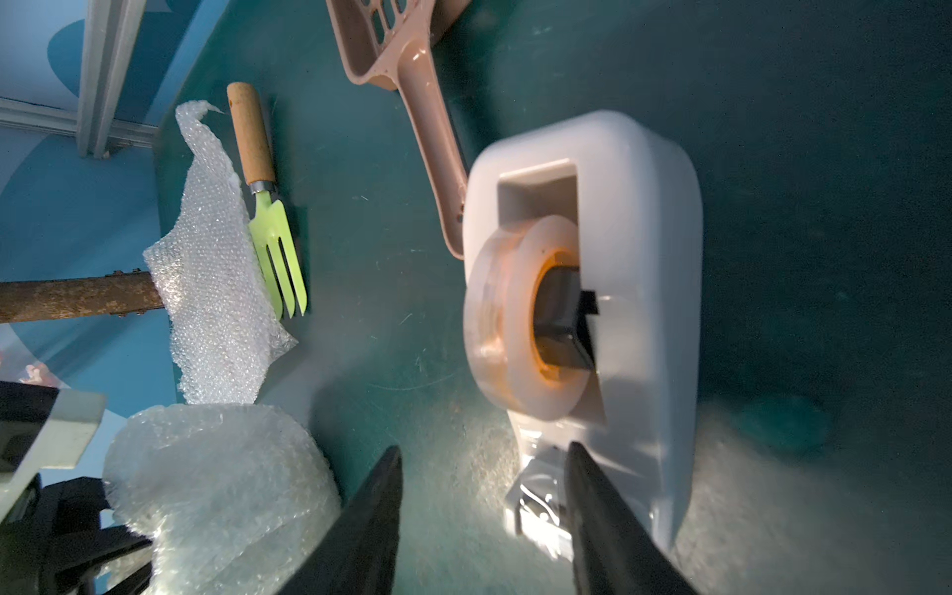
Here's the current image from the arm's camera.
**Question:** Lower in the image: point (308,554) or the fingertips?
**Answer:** point (308,554)

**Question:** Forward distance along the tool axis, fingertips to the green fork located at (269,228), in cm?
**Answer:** 21.4 centimeters

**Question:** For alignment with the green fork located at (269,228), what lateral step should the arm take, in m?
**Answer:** 0.179 meters left

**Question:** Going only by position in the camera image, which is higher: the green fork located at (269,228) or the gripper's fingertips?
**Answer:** the green fork located at (269,228)

